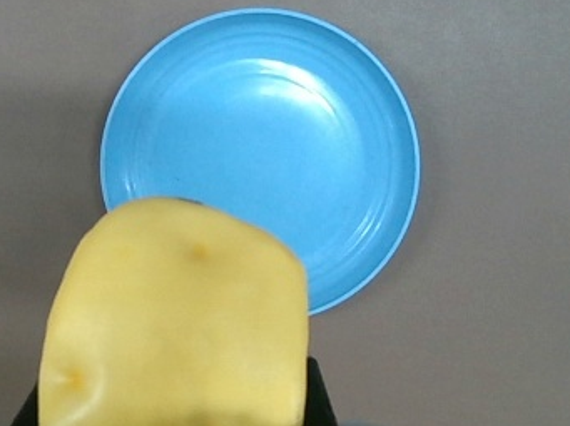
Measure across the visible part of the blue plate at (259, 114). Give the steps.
True size ≈ 19.3 cm
Edges: (133, 71), (410, 215)
Size in pixels = √((410 − 133)² + (215 − 71)²) = 312 px
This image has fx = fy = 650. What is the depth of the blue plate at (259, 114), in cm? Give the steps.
Distance from the camera = focal length × true size ÷ size in pixels = 650 × 19.3 ÷ 312 = 40.2 cm
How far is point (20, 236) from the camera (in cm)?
44.2
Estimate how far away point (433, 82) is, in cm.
40.6
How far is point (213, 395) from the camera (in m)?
0.120
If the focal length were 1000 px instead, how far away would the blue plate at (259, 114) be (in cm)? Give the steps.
Distance from the camera = focal length × true size ÷ size in pixels = 1000 × 19.3 ÷ 312 = 61.9 cm
